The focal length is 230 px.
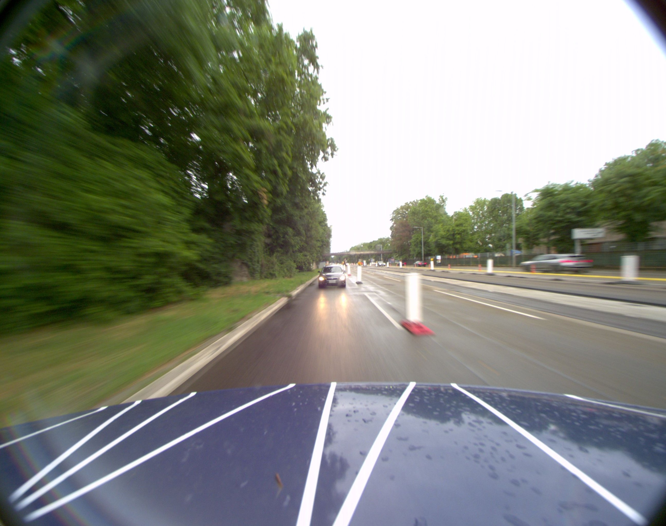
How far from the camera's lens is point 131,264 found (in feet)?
18.3

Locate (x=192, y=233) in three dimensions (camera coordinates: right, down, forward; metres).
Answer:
(-6.55, -1.48, 10.83)

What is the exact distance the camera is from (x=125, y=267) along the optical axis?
536cm

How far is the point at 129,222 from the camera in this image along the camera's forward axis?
5523mm

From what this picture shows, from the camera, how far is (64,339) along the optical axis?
470cm

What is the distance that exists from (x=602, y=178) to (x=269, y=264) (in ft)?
107

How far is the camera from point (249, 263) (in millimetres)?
15375

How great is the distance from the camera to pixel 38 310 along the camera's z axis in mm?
4514

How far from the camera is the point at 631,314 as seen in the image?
5.82m

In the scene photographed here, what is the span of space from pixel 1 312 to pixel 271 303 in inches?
237

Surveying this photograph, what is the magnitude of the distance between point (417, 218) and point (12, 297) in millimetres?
70853

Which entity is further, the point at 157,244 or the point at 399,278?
the point at 399,278

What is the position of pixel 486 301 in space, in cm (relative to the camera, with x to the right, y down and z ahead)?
(526, 124, 808)

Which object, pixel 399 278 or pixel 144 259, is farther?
pixel 399 278

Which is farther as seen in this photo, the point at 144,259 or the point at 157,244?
the point at 144,259

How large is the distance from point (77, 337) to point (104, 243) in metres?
2.21

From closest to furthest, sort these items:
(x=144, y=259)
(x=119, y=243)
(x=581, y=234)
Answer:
(x=119, y=243) → (x=144, y=259) → (x=581, y=234)

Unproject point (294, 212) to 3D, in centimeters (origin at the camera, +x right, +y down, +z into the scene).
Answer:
(-408, -554, 2416)

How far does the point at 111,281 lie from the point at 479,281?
16.6 m

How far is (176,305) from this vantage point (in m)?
8.18

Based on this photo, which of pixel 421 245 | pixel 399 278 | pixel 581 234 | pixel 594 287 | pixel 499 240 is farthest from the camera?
pixel 499 240

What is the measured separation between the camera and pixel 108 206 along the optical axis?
5.41 metres

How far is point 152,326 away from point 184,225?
5163mm
